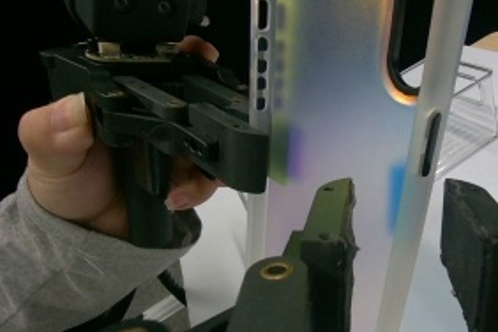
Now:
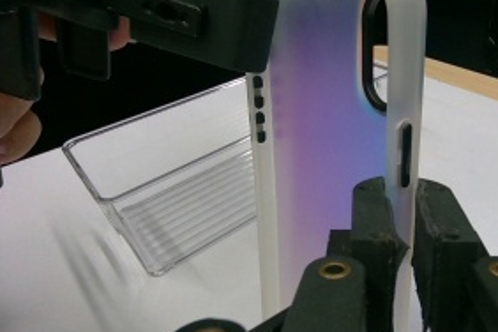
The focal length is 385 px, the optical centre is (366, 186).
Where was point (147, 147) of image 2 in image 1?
hidden
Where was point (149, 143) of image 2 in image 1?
hidden
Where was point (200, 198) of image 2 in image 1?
hidden
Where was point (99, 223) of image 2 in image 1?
hidden
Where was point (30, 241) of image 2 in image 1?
[219, 244]
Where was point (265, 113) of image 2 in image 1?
moved
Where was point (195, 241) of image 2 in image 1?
hidden
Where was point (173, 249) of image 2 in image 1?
hidden
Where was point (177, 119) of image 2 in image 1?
hidden
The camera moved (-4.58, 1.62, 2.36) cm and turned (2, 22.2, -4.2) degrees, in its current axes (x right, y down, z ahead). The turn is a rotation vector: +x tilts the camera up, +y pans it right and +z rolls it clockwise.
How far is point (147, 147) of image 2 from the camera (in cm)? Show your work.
In image 1: hidden, so can't triangulate
Depth ≈ 40.2 cm
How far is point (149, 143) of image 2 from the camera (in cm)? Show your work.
In image 1: hidden, so can't triangulate
Depth ≈ 40.6 cm
